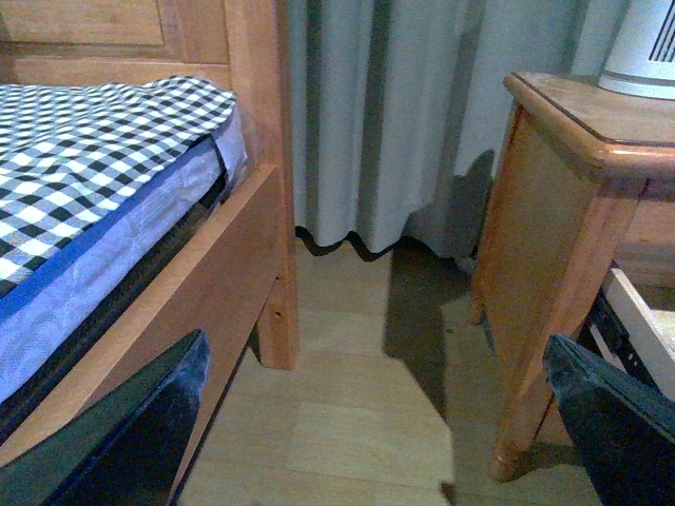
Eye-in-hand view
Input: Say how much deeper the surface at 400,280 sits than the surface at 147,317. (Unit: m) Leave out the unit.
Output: 0.755
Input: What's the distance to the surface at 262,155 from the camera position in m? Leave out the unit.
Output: 0.533
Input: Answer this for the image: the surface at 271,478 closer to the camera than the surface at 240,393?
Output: Yes.
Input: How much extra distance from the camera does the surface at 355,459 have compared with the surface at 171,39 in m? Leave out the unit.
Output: 0.121
